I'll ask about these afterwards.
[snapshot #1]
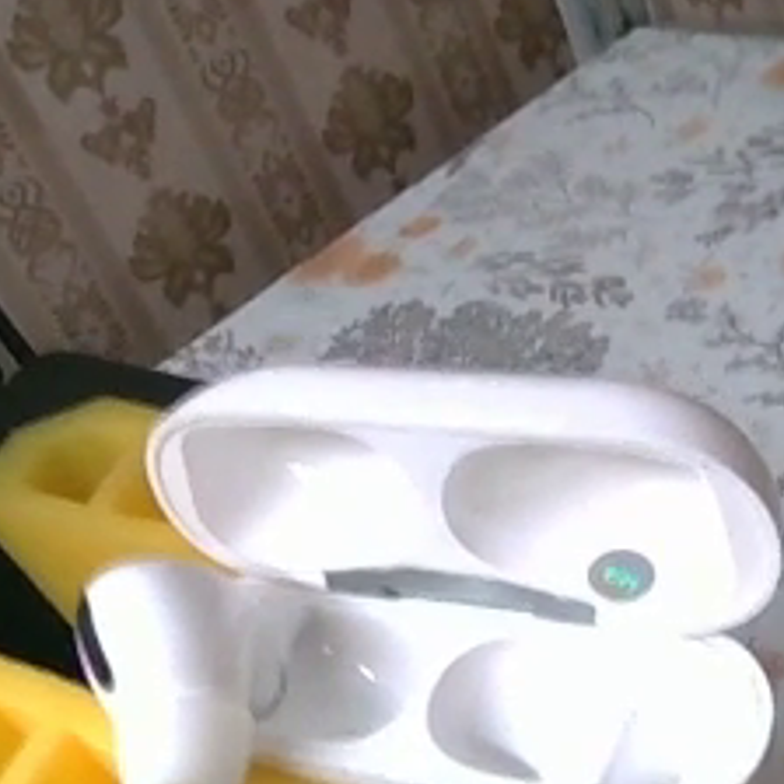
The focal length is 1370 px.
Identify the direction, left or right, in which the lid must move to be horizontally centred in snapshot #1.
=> Left.
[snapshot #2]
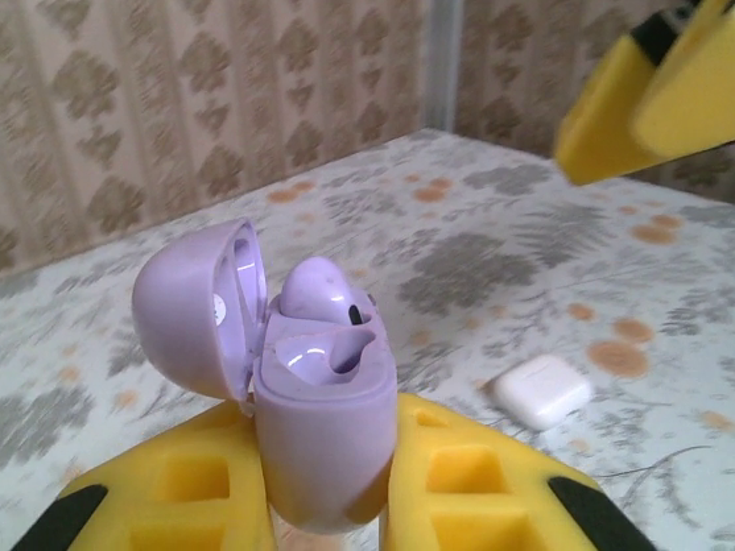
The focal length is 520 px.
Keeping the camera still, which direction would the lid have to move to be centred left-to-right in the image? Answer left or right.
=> Right.
